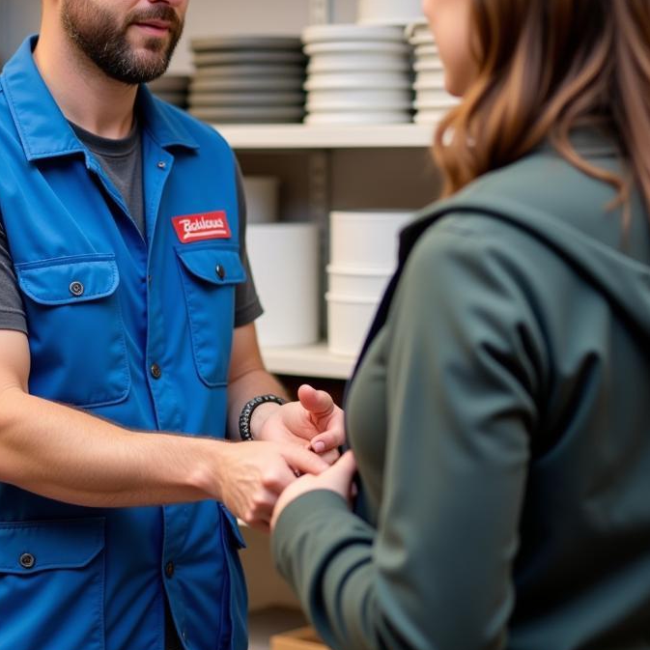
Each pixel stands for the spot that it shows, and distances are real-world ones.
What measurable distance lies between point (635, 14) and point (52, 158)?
2.93 feet

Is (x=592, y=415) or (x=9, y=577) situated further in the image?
(x=9, y=577)

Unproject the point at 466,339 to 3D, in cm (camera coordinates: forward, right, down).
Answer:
(84, 9, 1)

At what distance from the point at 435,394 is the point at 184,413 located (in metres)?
0.93

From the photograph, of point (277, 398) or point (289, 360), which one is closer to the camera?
point (277, 398)

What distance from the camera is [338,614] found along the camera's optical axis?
0.92m

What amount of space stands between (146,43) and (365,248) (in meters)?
0.73

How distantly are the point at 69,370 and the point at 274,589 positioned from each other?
4.88ft

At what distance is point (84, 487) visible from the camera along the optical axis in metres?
1.54

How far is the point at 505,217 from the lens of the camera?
34.5 inches

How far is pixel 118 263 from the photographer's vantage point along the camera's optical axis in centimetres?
168

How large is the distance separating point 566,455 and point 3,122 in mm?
981

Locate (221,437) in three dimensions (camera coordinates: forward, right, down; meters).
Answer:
(1.84, -0.14, 0.15)

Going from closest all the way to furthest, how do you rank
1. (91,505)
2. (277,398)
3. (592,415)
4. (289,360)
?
(592,415), (91,505), (277,398), (289,360)

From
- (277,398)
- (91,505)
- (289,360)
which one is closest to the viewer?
(91,505)

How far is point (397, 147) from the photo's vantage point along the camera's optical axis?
256 cm

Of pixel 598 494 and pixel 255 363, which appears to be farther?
pixel 255 363

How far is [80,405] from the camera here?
64.2 inches

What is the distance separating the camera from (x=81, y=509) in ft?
5.40

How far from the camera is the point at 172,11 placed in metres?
1.80

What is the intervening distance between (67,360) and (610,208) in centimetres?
86

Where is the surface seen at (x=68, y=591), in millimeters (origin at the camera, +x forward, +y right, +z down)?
(1637, -302, 313)

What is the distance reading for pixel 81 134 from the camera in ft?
5.75
